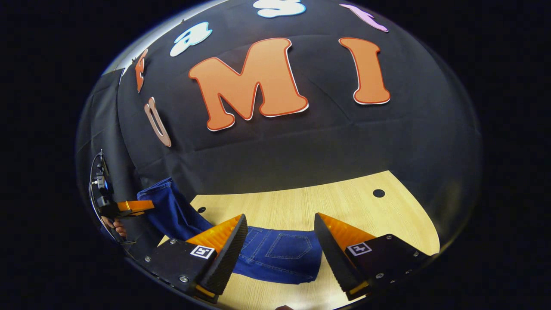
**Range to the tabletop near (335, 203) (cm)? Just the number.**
48.4

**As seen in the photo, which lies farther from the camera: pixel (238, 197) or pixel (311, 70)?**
pixel (238, 197)

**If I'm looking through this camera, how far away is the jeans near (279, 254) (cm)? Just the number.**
31.0

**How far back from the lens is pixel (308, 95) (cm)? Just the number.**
36.7

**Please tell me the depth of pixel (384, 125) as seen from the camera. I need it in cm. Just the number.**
38.6

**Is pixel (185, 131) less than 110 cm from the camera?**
Yes.

